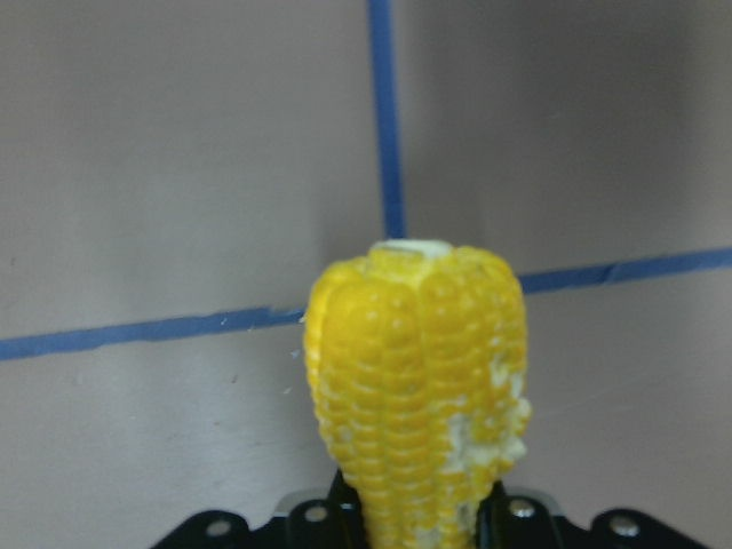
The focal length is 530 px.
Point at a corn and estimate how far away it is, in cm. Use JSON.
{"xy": [415, 325], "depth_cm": 11.0}
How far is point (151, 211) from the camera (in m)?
0.236
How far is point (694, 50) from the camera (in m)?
0.244
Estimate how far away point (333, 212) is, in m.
0.242
